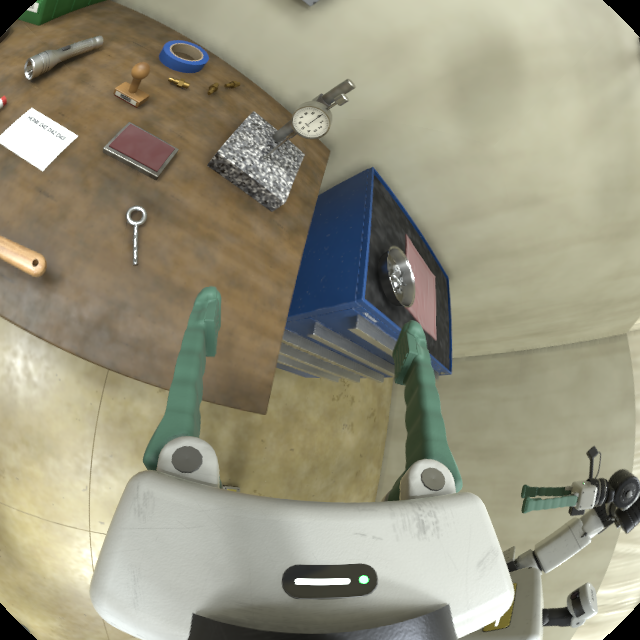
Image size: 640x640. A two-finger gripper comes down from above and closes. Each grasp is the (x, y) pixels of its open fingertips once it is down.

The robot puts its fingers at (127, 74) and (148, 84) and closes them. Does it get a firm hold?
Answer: Yes

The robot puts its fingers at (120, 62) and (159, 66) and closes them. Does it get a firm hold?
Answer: No

